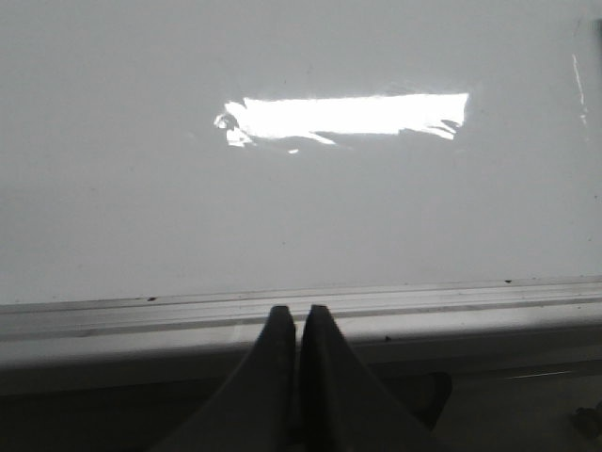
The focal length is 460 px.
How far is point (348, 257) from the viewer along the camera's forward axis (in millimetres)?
178

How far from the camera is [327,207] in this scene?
18.1cm

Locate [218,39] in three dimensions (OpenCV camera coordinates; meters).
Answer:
(-0.034, -0.069, 0.190)

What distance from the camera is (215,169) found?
17.5cm

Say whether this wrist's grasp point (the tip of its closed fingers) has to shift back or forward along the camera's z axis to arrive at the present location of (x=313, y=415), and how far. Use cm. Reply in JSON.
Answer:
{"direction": "back", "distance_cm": 2.8}

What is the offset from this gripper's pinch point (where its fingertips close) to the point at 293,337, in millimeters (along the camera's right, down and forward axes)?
(-1, -6, -21)

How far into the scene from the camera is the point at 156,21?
7.33 inches

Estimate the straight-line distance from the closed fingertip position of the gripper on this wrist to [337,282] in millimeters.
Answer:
59

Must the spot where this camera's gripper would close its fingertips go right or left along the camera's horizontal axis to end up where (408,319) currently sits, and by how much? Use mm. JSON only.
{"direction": "right", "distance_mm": 40}

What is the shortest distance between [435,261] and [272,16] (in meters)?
0.122

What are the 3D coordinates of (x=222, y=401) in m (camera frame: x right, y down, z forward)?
(-0.012, 0.030, 0.072)

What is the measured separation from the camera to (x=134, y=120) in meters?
0.174

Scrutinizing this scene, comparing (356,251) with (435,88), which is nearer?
(356,251)

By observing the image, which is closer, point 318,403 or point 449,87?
point 318,403

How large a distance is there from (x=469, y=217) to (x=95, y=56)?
0.161 meters

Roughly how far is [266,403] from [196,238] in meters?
0.103

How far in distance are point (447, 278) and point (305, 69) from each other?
10.3 cm

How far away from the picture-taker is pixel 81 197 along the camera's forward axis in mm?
163

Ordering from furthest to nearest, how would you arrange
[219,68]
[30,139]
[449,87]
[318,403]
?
[449,87] > [219,68] > [30,139] > [318,403]

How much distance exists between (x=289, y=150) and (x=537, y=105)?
12.0cm

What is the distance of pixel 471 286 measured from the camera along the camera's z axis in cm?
18.5

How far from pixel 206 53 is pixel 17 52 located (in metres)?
0.068

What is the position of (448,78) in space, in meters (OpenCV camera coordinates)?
(0.066, -0.058, 0.210)

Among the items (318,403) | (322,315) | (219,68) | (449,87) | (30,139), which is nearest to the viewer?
(318,403)

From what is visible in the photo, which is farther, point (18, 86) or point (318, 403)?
point (18, 86)

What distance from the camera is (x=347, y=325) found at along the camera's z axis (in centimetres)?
16.7

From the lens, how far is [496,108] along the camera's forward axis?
21.1 cm
